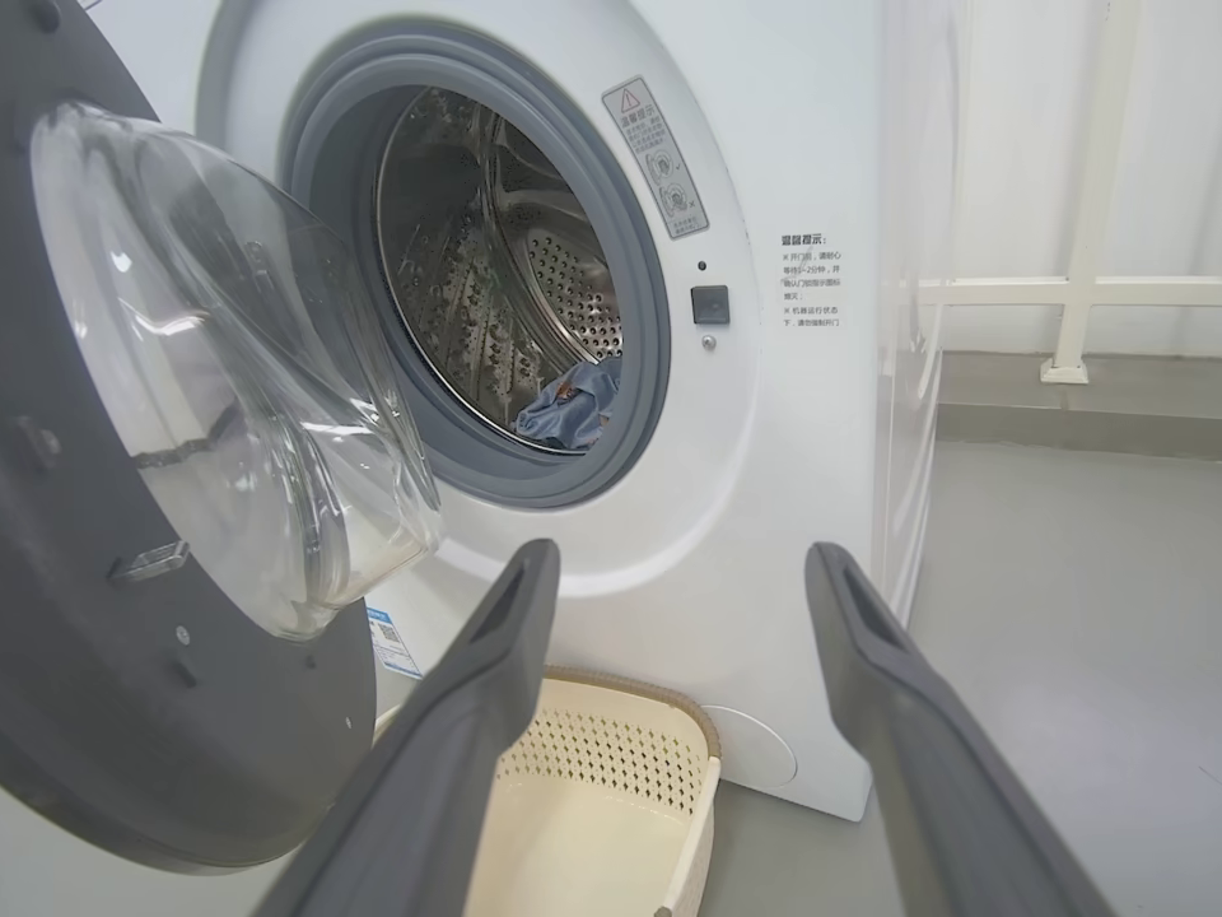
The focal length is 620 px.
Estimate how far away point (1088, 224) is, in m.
0.881
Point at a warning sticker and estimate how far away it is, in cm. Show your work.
Location: (633, 110)
Opposite edges: (621, 85), (694, 232)
Apparent size = √((694 − 621)² + (232 − 85)²) = 164 px
Real size ≈ 8.1 cm
Depth = focal length × real size / apparent size = 620 × 8.1 / 164 = 30.6 cm
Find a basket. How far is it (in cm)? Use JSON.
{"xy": [598, 823], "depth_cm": 55.8}
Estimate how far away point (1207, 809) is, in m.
0.483
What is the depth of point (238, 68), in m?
0.408
